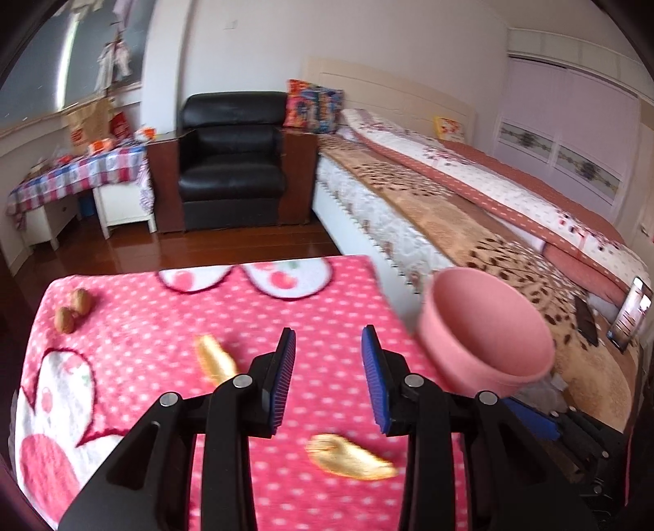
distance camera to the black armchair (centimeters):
126.5
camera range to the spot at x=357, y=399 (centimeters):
21.3
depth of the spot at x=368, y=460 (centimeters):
15.6
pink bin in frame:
yes
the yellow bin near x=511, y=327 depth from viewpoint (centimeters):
not in the image
